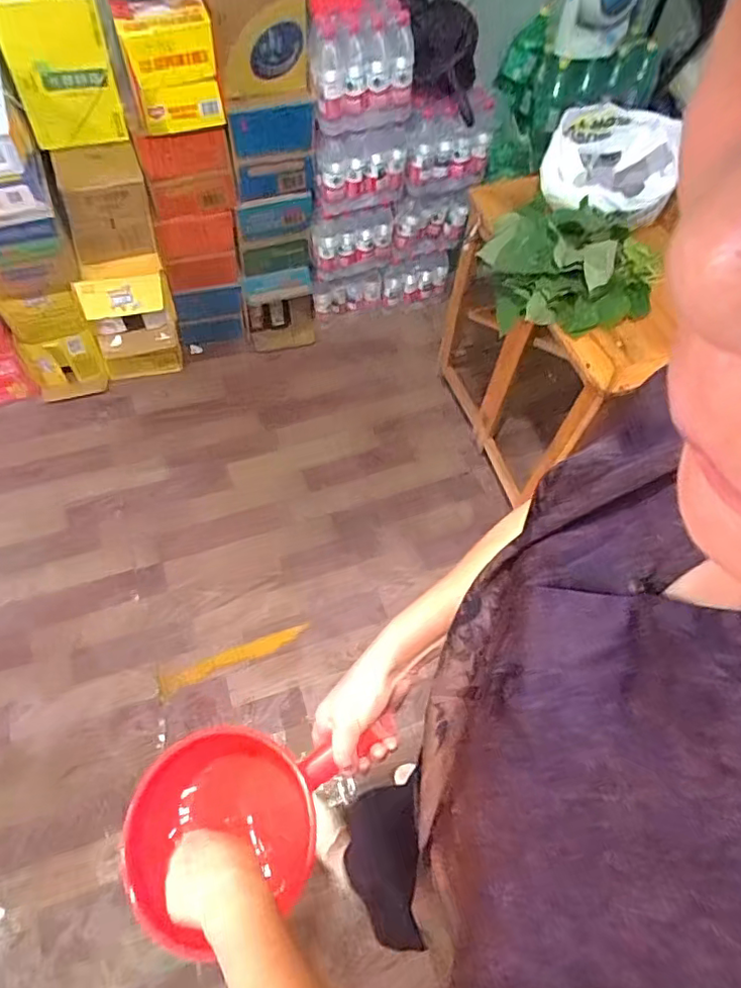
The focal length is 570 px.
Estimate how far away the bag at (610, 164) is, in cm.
131.1
